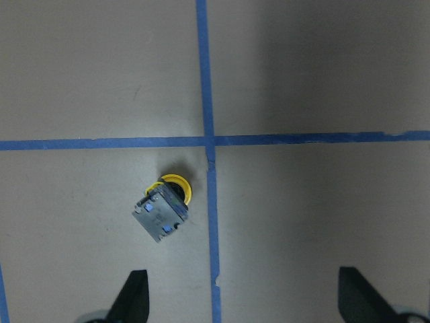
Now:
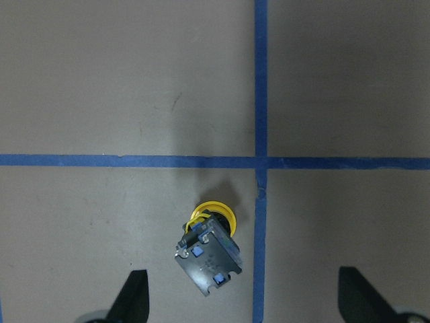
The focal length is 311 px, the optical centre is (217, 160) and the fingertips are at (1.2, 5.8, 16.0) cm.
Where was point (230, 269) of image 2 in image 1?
[175, 221]
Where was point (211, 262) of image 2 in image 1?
[160, 215]
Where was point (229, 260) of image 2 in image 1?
[174, 214]
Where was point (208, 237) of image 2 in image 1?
[157, 197]
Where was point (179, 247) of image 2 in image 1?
[136, 207]
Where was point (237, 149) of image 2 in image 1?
[189, 130]
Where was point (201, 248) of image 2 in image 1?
[151, 205]
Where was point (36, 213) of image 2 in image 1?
[27, 190]
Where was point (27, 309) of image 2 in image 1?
[23, 272]
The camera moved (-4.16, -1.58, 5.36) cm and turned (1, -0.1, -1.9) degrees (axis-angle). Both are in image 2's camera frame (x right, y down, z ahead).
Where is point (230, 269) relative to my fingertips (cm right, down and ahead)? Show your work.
In image 1: (175, 221)
Lens distortion: small
Without the rotation = (175, 221) rotated by (-1, 0.1, 1.9) degrees = (173, 225)
Disparity in x = 173 − 230 = -57 px
Pixels from centre = 173 − 217 = -44 px
Depth = (focal length × move right − pixels from centre × move ahead) ÷ disparity = (311 × (-4.16) − (-44) × 5.36) ÷ (-57) = (-1293.76 − (-235.84)) ÷ (-57) = -1057.92 ÷ (-57) = 18.6 cm
Right of the camera = (x − centre x) × depth ÷ focal length = (230 − 217) × 18.6 ÷ 311 = 0.8 cm
Down from the camera = (y − centre y) × depth ÷ focal length = (269 − 160) × 18.6 ÷ 311 = 6.5 cm
Offset = (right, down, depth) − fingertips = (0.8, 6.5, 18.6) − (1.2, 5.8, 16.0) = (-0.4, 0.7, 2.6) cm
Between the fingers? no
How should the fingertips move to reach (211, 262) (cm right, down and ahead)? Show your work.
In image 1: (160, 215)
Lens distortion: small
Without the rotation = (160, 215) rotated by (-1, 0.1, 1.9) degrees = (158, 219)
Disparity in x = 158 − 211 = -53 px
Pixels from centre = 158 − 217 = -59 px
Depth = (focal length × move right − pixels from centre × move ahead) ÷ disparity = (311 × (-4.16) − (-59) × 5.36) ÷ (-53) = (-1293.76 − (-316.24)) ÷ (-53) = -977.52 ÷ (-53) = 18.4 cm
Right of the camera = (x − centre x) × depth ÷ focal length = (211 − 217) × 18.4 ÷ 311 = -0.4 cm
Down from the camera = (y − centre y) × depth ÷ focal length = (262 − 160) × 18.4 ÷ 311 = 6.0 cm
Offset = (right, down, depth) − fingertips = (-0.4, 6.0, 18.4) − (1.2, 5.8, 16.0) = (-1.6, 0.2, 2.4) cm
Between the fingers? no
